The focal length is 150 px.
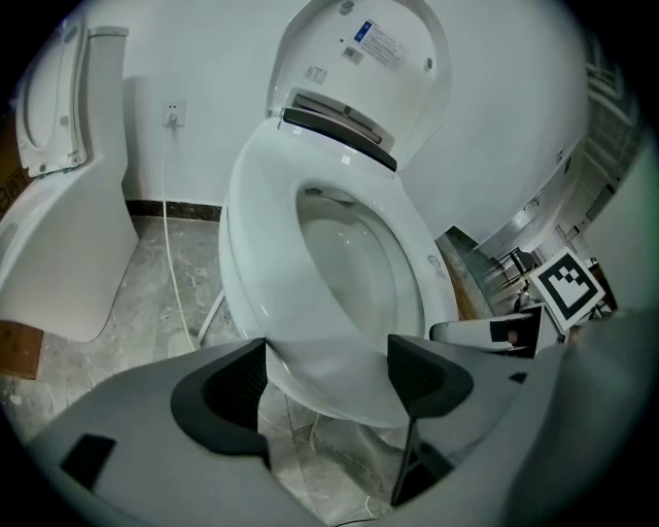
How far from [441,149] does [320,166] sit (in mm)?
659

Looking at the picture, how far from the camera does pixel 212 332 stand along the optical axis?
403 mm

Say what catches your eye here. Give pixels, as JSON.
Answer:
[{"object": "seat", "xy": [258, 238]}, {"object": "white cord", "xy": [170, 258]}]

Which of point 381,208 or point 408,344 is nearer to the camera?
point 408,344

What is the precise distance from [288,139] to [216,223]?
0.587 metres

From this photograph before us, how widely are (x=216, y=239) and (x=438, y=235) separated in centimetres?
143.5

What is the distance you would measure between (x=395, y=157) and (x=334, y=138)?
223 mm

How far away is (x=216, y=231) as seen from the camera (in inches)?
23.69

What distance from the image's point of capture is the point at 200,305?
429mm

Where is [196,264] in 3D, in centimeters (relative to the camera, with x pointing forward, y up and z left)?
(49.2, -0.2, 50.3)

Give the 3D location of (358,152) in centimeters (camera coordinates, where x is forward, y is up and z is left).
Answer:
(29.4, 24.1, -6.7)

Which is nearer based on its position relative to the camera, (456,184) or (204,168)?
(204,168)

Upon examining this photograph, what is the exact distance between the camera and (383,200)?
316mm

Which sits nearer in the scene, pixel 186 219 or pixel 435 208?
pixel 186 219

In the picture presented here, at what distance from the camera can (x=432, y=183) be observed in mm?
669

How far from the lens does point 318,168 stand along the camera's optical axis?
256 mm

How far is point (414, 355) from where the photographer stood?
2.70 inches

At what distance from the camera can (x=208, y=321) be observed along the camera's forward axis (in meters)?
0.415
